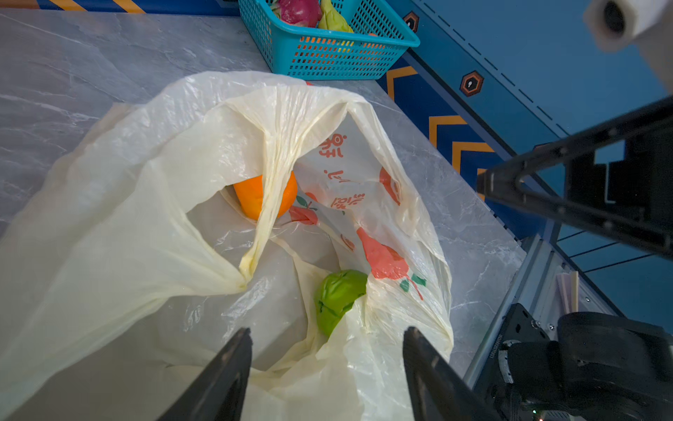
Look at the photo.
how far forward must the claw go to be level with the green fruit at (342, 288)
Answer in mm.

112 millimeters

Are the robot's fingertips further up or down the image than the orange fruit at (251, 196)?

down

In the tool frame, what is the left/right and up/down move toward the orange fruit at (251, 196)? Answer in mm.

left by 83 millimeters, then down by 21 millimeters

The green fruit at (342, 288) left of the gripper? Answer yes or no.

no

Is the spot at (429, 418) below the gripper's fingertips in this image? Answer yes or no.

yes

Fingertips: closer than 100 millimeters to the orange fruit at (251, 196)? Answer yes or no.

no

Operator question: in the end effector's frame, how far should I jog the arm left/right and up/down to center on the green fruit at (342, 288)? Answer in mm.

right by 16 millimeters, then down by 84 millimeters

